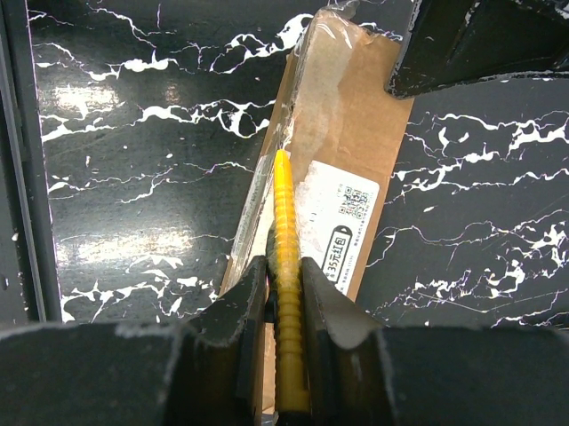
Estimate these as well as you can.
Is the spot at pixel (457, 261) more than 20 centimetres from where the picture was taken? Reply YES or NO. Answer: YES
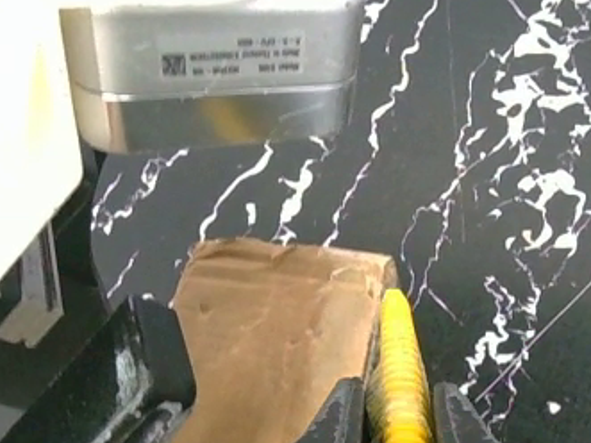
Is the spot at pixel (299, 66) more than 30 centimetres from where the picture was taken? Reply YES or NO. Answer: NO
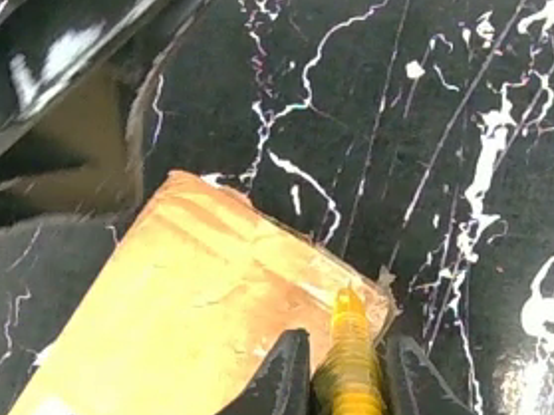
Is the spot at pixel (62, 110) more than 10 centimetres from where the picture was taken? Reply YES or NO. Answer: YES
